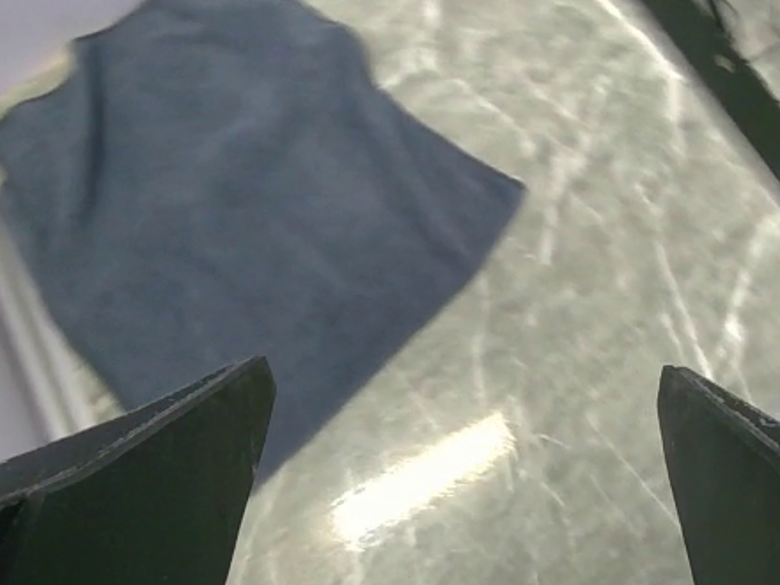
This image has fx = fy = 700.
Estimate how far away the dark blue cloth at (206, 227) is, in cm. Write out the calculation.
True span ≈ 27.8 cm
Endpoints: (82, 352), (367, 66)
Span in the image = √((367 − 82)² + (352 − 66)²) = 404 px
Distance = focal length × true span / span in the image = 700 × 27.8 / 404 = 48.2 cm
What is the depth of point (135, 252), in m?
0.471
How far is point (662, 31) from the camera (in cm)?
52.2
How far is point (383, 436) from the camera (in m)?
0.441
